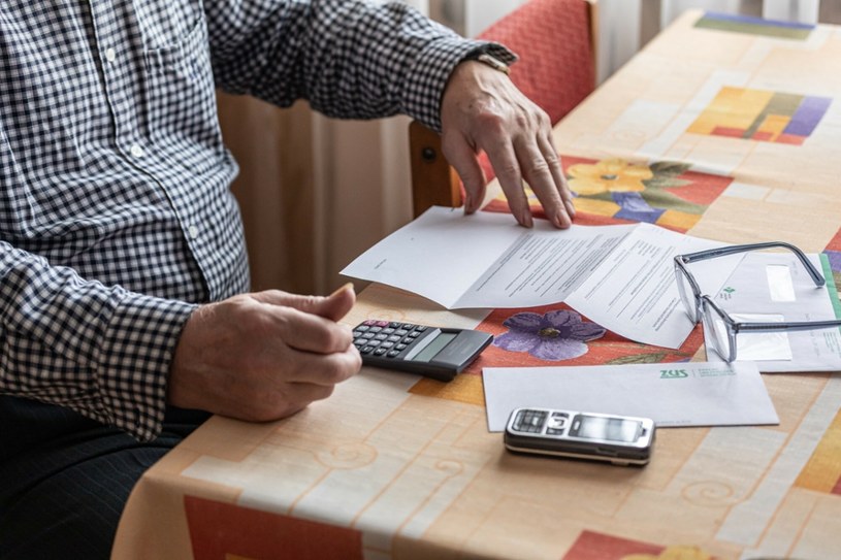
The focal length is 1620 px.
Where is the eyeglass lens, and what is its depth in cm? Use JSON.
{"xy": [686, 294], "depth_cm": 123.5}
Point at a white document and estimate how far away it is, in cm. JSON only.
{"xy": [546, 269], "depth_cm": 130.3}
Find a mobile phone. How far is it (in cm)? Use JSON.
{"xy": [581, 435], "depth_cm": 106.3}
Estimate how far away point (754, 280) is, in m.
1.274
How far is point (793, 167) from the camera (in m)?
1.488
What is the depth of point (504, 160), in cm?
142.9
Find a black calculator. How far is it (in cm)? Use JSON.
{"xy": [418, 348], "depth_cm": 118.6}
